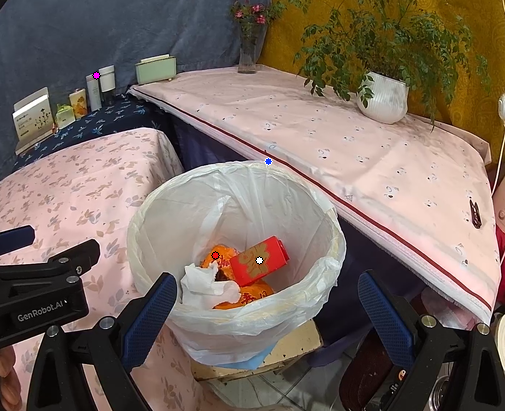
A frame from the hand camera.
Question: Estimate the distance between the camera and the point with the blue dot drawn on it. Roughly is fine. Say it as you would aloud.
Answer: thirty-six centimetres

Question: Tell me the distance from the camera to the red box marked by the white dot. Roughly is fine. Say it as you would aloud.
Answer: thirty-six centimetres

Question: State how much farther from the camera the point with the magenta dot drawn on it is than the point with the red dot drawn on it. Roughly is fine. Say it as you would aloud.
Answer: thirty-four centimetres

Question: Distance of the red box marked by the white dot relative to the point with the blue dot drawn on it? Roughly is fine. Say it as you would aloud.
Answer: sixteen centimetres

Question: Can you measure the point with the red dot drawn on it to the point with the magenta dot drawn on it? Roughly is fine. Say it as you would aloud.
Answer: one hundred five centimetres

